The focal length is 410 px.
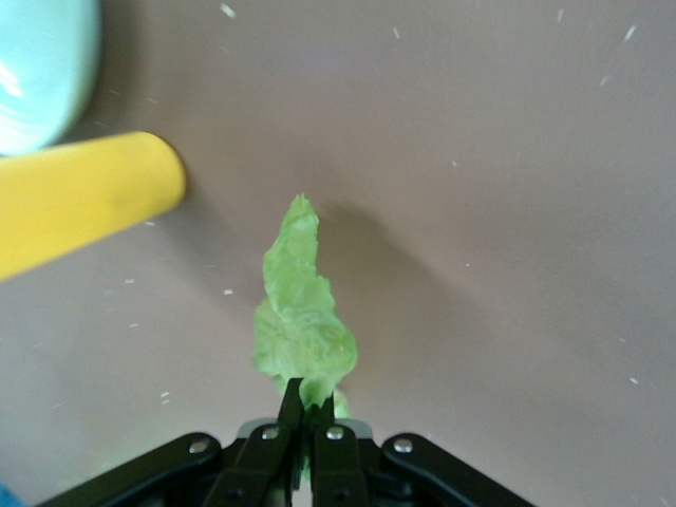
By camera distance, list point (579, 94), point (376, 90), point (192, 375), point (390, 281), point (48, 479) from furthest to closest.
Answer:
point (48, 479) > point (192, 375) > point (390, 281) > point (376, 90) > point (579, 94)

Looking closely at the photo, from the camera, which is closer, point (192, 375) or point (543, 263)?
point (543, 263)

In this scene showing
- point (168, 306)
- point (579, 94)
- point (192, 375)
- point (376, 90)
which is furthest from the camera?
point (192, 375)

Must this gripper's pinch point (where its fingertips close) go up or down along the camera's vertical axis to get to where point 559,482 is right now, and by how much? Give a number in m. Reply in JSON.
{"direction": "down", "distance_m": 0.066}

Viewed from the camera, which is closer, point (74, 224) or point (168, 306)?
point (74, 224)

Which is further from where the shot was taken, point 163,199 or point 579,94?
point 163,199

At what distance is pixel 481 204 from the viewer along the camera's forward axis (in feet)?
0.595

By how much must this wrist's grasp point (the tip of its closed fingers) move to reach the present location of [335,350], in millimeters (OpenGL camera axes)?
(9, 28, 25)

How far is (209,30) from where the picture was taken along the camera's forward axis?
19.8cm

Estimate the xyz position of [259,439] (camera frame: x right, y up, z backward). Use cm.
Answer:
(-2.3, -5.2, -11.5)

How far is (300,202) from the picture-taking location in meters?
0.169

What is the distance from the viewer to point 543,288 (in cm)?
18.6

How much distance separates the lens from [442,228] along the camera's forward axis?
7.57 inches

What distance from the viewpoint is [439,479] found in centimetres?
9.7

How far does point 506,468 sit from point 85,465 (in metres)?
0.482

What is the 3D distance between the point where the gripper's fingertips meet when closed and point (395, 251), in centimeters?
8.4

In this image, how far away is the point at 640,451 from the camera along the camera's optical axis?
19.9 cm

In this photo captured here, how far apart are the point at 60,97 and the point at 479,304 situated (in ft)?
0.843

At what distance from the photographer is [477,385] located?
0.219m

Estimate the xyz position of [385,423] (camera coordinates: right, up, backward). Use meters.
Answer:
(0.028, -0.106, -0.257)

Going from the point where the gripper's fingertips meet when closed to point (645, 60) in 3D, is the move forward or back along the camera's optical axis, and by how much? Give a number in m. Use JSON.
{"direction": "back", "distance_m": 0.023}

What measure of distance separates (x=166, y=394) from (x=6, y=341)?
221 millimetres

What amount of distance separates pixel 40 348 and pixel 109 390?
9.0 centimetres

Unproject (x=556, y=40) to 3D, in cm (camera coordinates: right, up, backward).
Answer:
(7.9, 7.8, -14.8)

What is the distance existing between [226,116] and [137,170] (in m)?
0.054

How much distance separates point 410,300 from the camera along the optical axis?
0.701 ft

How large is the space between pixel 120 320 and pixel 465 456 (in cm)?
27.4
